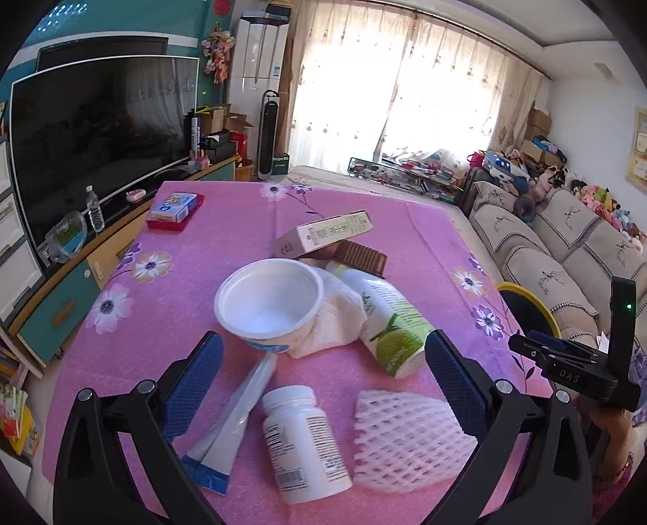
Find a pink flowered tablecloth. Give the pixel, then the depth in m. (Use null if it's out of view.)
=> (227, 226), 0.368 metres
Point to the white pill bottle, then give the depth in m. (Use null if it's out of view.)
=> (305, 442), 0.122 metres
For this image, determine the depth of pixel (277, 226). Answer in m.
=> 0.388 metres
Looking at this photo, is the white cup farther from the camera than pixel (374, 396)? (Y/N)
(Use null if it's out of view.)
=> Y
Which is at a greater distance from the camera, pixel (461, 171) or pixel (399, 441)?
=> Pixel (461, 171)
